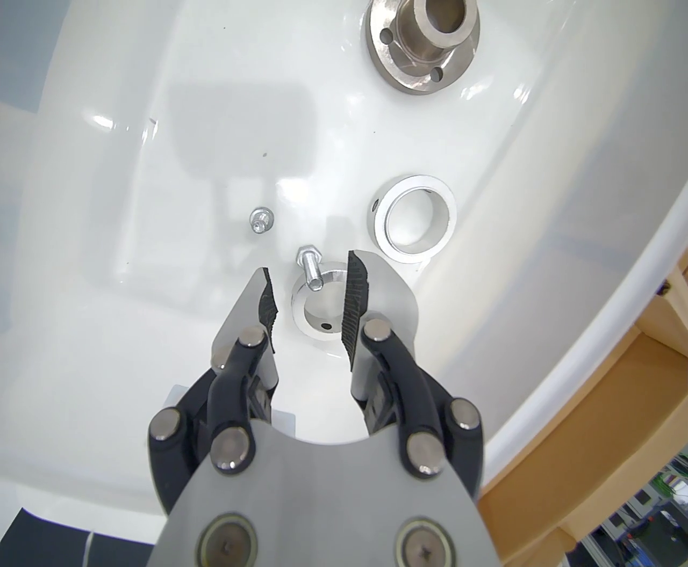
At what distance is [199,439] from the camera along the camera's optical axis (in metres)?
0.064

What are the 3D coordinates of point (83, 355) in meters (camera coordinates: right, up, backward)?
(-0.160, -0.053, -0.157)

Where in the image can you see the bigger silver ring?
(411, 184)

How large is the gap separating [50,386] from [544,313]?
1.083 feet

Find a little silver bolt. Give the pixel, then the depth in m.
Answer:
[312, 276], 0.146 m

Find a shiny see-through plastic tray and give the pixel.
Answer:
(107, 216)

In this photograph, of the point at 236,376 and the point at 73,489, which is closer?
the point at 236,376

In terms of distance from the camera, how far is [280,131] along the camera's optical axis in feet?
0.415

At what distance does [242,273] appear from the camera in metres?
0.152

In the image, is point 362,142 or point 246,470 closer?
point 246,470

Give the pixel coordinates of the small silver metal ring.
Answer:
(317, 331)

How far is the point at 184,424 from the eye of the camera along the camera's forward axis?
64 millimetres

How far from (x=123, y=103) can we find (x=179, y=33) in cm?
4.0

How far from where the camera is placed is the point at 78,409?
0.173m

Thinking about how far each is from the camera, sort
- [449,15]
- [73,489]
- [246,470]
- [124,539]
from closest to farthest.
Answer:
[246,470], [449,15], [73,489], [124,539]

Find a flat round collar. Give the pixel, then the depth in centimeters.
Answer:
(380,222), 14.4 centimeters

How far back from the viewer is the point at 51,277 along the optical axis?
0.445ft

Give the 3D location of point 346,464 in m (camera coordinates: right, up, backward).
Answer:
(0.003, -0.041, -0.054)

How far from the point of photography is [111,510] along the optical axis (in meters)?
0.224

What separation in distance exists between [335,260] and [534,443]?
1.120 ft

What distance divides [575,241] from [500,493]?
337 millimetres

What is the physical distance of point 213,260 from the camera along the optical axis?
146 millimetres
